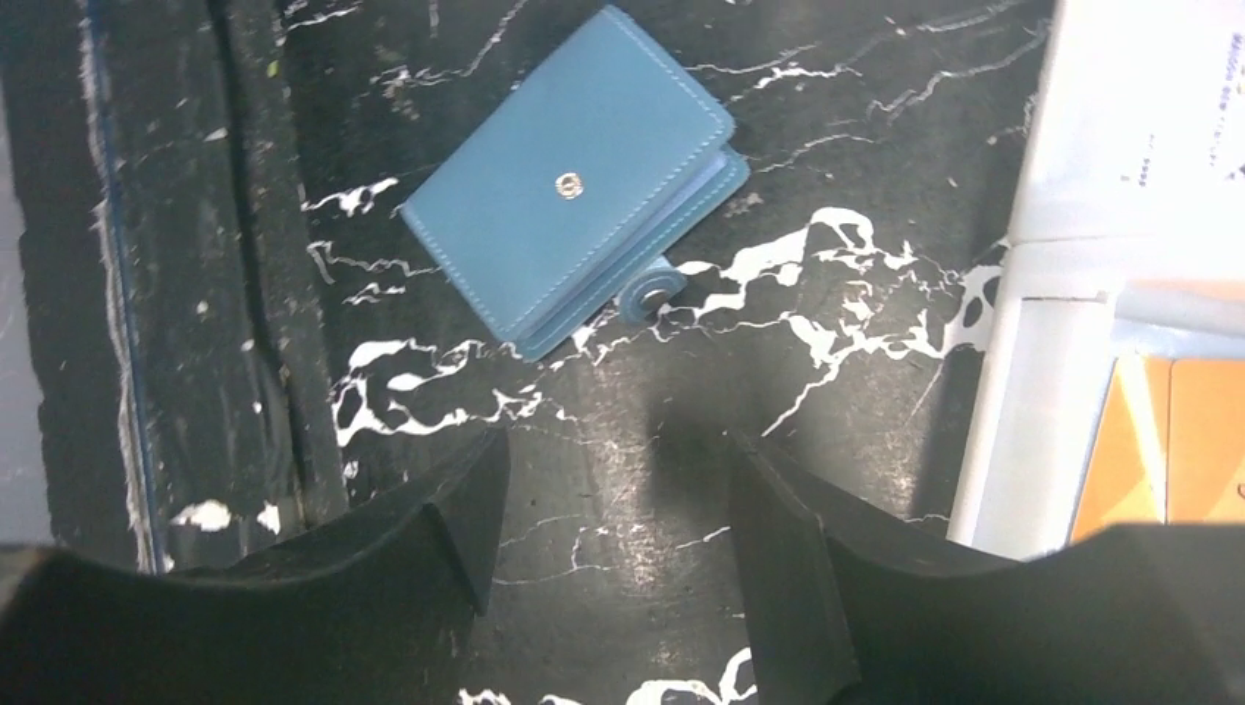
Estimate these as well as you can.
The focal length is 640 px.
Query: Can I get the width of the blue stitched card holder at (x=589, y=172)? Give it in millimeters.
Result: approximately 103 mm
